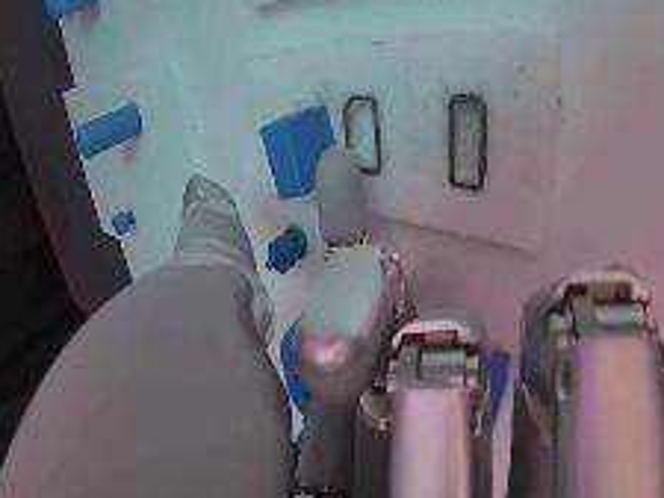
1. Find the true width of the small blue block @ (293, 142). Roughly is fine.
roughly 2 centimetres
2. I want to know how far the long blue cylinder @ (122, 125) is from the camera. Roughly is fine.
roughly 22 centimetres
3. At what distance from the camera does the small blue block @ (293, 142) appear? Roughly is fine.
roughly 13 centimetres
